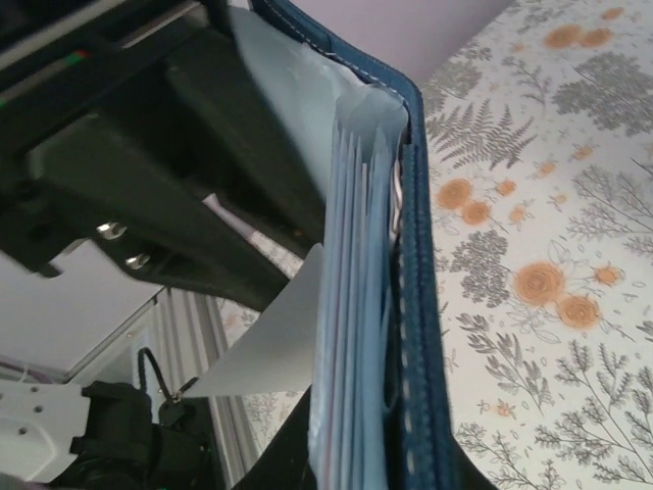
Operator: Which sits closer to the camera, the point at <547, 229> or the point at <170, 437>, in this frame?
A) the point at <547, 229>
B) the point at <170, 437>
Robot: A
Operator: Give me the range from the camera to the point at <542, 191>.
A) 16 in
B) 9 in
Robot: A
Operator: Is the point at <366, 372> nearer the camera than the point at <572, 170> is?
A) Yes
B) No
Robot: A
Operator: What depth would a depth sensor at the camera report for the point at <72, 257>?
A) 17 in
B) 25 in
C) 52 in
D) 36 in
Robot: B
